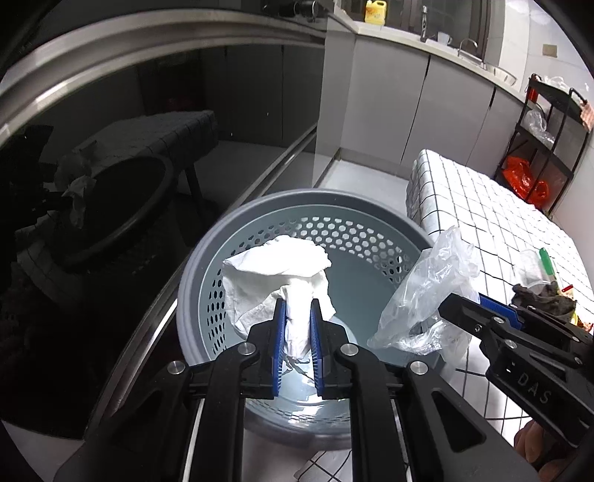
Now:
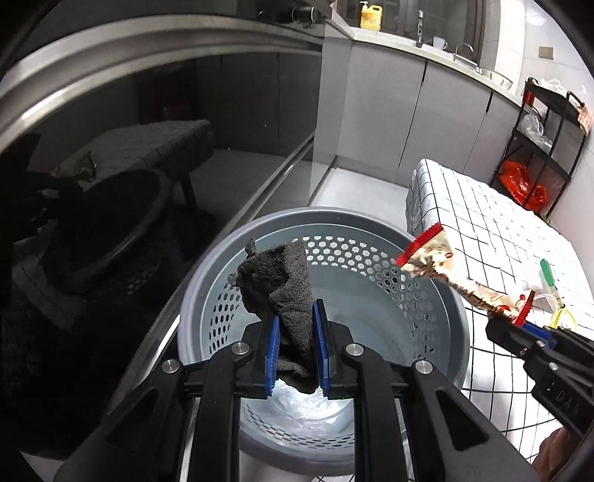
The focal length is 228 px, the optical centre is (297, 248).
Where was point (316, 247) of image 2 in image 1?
[315, 228]
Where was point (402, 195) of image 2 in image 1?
[403, 186]
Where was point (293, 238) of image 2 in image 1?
[293, 220]
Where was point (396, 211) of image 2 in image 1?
[397, 202]
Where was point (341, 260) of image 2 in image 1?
[339, 241]
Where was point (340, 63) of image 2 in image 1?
[343, 57]
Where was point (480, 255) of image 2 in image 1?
[478, 241]
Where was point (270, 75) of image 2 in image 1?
[271, 68]
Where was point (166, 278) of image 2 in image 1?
[169, 261]
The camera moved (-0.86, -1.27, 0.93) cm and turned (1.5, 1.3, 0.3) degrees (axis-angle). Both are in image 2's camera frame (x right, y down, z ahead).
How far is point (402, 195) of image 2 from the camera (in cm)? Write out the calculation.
Same point in image 1: (403, 186)
Lens distortion: too large to triangulate
Estimated depth ≈ 110.4 cm
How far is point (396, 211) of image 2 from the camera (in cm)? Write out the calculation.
Same point in image 1: (397, 202)
Lens distortion: too large to triangulate
Estimated depth ≈ 101.3 cm
